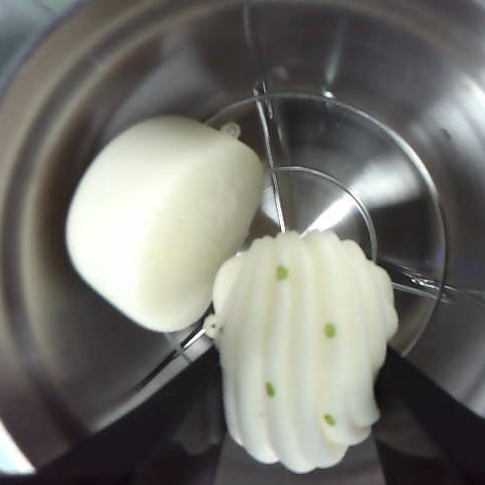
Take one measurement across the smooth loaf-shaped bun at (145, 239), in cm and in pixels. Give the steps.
Physical span: about 5.2 cm
Opposite edges: (111, 303), (208, 127)
Span in pixels = sqrt((208 - 111)^2 + (303 - 127)^2) = 201 px
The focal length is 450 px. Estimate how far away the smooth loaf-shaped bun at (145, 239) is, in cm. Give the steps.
Distance = focal length * physical span / span in pixels = 450 * 5.2 / 201 = 11.6 cm
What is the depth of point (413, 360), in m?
0.15
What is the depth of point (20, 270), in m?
0.12
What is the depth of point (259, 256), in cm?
10.9
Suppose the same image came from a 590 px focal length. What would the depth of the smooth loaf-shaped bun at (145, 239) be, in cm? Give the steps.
Distance = focal length * physical span / span in pixels = 590 * 5.2 / 201 = 15.3 cm
